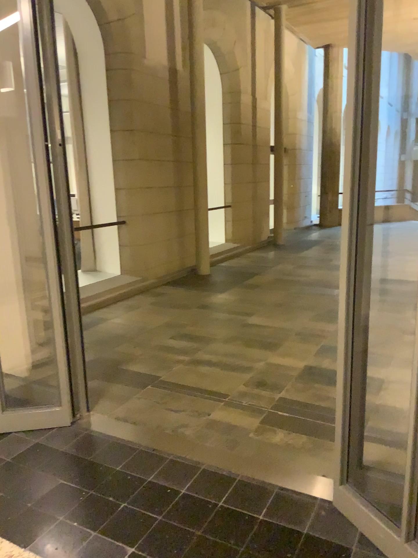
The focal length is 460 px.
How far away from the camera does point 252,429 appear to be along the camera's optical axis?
2760 mm

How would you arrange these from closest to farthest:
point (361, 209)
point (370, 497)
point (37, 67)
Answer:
1. point (361, 209)
2. point (370, 497)
3. point (37, 67)

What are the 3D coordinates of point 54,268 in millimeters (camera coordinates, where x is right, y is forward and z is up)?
(-884, 2656, 27)

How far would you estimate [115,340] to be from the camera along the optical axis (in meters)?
4.36

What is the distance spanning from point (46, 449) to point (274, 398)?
147 cm

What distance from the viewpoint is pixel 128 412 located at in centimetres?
299

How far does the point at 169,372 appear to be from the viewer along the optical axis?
3.59 metres

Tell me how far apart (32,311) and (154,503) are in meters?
2.08

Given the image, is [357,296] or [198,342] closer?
[357,296]

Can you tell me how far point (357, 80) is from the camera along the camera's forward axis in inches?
66.3

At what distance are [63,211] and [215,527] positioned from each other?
1.81 meters

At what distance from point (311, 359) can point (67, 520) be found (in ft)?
7.53

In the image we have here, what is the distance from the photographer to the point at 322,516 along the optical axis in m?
2.03

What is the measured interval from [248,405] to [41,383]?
1.53 meters

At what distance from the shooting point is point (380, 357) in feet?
12.6

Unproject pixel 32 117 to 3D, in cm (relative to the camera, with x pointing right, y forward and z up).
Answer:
(-96, 253, 85)

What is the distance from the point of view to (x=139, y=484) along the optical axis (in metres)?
2.29

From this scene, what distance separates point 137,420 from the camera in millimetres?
2877

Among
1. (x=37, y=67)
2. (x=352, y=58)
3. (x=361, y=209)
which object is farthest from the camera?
(x=37, y=67)

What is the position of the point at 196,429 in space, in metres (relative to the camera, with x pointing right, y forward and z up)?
(-0.07, 2.77, -0.94)

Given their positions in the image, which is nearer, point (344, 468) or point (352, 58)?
point (352, 58)

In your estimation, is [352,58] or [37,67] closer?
[352,58]

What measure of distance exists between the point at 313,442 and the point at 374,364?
53.4 inches
